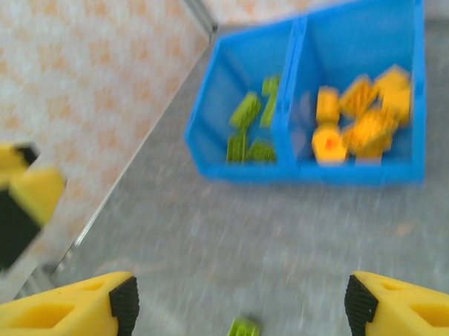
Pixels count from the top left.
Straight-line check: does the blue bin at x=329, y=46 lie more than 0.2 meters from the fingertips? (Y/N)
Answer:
Y.
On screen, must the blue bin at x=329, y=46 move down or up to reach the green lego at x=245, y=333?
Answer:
Down.
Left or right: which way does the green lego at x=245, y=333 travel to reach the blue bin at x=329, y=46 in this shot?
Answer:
Right.
